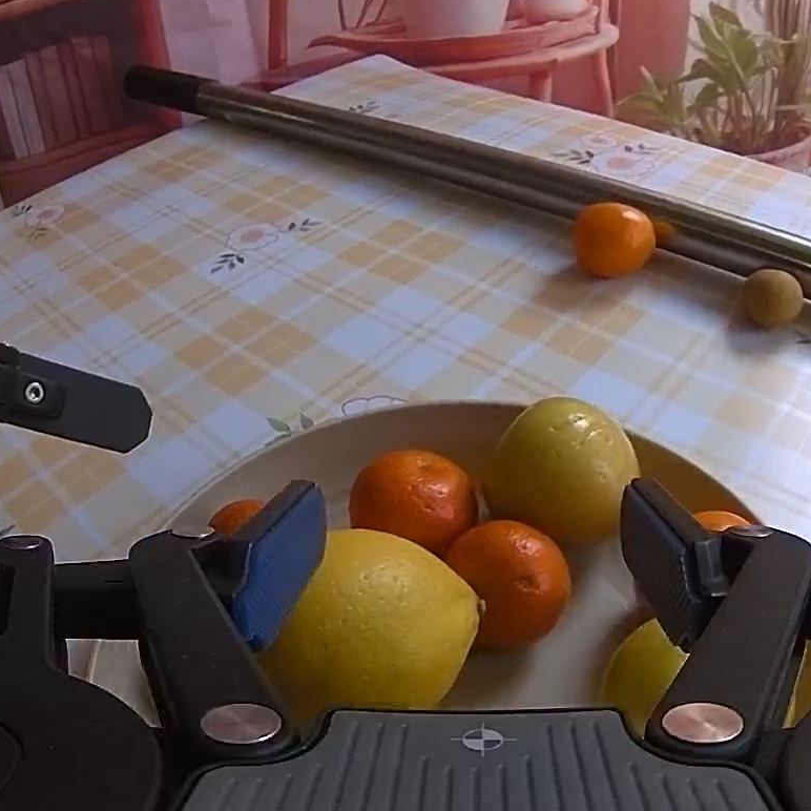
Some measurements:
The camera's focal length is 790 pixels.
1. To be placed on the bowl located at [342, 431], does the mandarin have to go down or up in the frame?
down
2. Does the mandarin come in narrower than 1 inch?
No.
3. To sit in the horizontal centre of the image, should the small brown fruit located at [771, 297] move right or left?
left
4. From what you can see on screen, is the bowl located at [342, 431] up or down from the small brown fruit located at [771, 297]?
down
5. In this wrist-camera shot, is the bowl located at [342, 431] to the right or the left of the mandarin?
left
